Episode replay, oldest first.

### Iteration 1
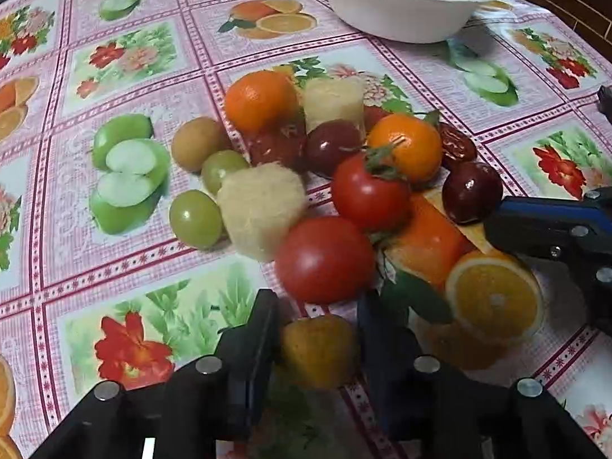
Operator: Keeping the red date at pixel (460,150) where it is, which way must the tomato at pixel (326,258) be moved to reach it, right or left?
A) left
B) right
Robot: B)

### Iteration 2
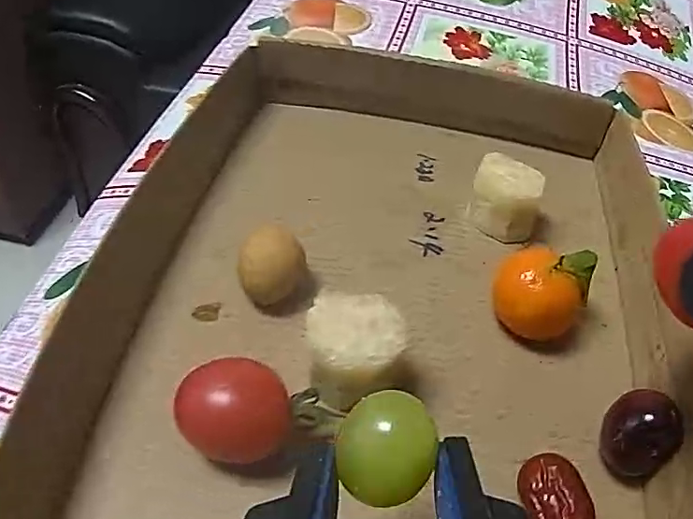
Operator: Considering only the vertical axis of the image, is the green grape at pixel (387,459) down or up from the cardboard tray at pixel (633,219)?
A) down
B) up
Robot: A)
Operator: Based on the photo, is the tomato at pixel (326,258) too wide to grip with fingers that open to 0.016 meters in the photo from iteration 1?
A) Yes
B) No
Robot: A)
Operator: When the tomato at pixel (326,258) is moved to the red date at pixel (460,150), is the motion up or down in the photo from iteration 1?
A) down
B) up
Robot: B)
